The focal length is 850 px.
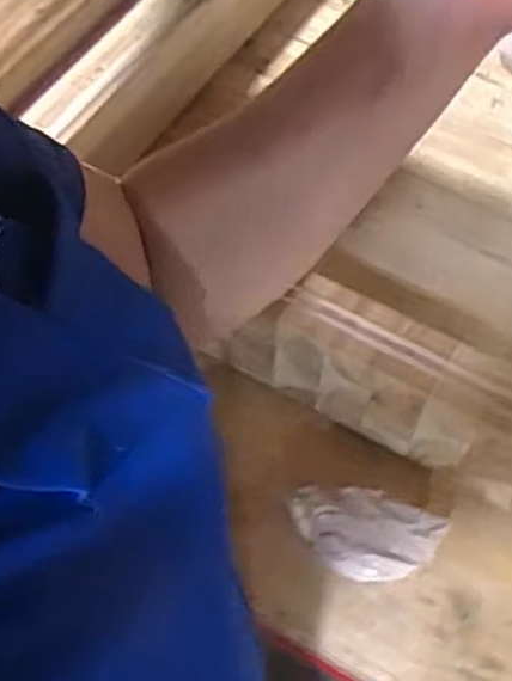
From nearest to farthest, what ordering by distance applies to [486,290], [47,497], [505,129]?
1. [47,497]
2. [486,290]
3. [505,129]

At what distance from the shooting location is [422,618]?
594 mm

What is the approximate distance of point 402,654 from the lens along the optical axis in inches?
22.87

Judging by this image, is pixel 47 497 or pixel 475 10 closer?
pixel 47 497

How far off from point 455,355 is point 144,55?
377mm

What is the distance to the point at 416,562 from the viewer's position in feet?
1.960

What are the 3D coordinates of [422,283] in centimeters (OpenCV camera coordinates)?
(14.9, -5.0, 76.8)

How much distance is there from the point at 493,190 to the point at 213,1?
1.010 ft

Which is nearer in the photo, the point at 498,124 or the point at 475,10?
the point at 475,10

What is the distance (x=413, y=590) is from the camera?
0.603 m

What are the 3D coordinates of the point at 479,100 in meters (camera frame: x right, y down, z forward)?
(0.228, -0.243, 0.898)

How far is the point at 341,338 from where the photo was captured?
23.38 inches

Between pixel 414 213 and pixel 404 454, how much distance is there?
0.868 ft

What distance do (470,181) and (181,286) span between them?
49.7 cm

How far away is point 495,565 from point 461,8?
411mm

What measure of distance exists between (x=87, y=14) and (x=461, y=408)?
0.452 metres

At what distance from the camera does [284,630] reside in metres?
0.599

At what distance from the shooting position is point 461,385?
58.0 centimetres

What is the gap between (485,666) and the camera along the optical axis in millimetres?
577

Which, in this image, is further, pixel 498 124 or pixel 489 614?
pixel 498 124

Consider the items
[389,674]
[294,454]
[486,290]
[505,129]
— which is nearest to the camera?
[389,674]

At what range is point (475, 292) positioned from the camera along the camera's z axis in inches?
29.92

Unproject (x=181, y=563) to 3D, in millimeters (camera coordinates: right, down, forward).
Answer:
(-26, 78, 292)
